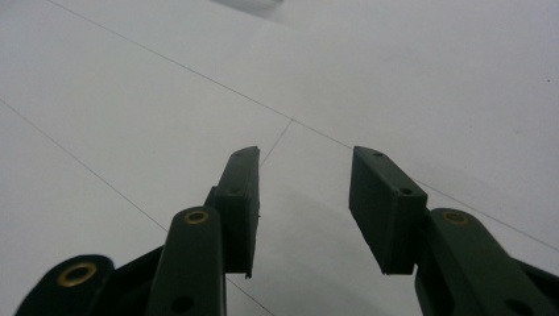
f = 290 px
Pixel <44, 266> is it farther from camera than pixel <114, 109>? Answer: nope
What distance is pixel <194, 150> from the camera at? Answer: 17.5 cm
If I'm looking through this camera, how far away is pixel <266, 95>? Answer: 18.2 cm
